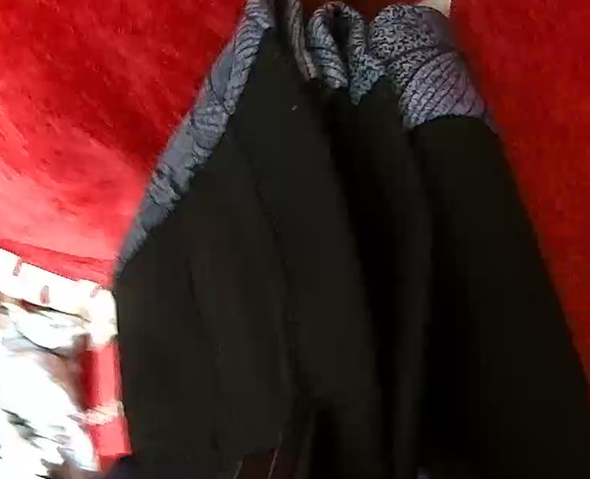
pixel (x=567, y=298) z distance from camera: 125 mm.
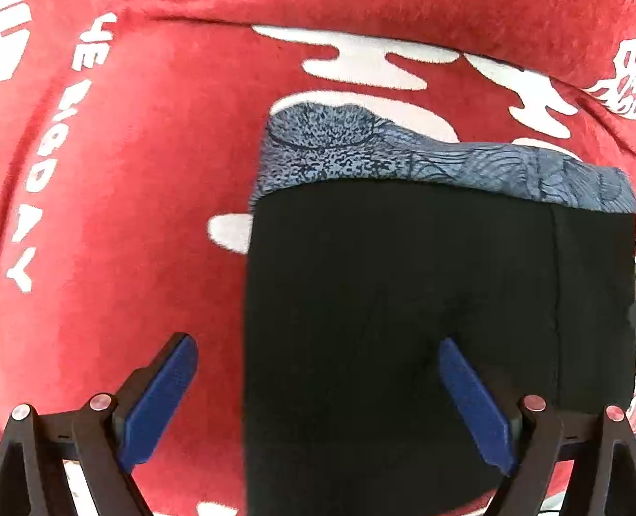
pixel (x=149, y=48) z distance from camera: 206 mm.
